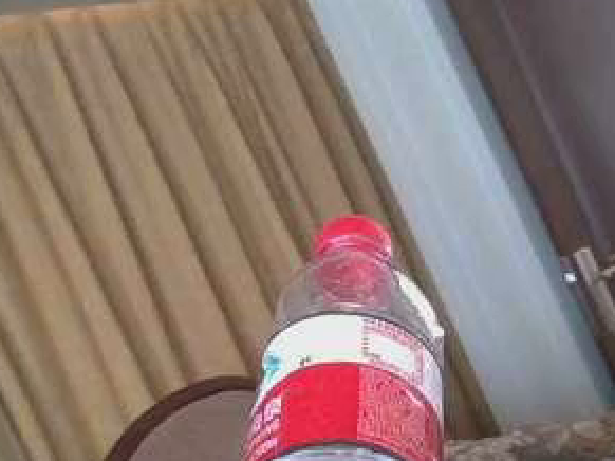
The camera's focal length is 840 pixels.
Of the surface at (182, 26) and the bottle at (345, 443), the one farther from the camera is the surface at (182, 26).
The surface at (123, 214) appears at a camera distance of 2.7 m.
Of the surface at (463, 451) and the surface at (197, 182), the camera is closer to the surface at (463, 451).
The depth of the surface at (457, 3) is 2.3 m.
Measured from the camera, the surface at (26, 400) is 2.2 m away.
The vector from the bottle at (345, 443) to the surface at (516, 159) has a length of 2.2 m.
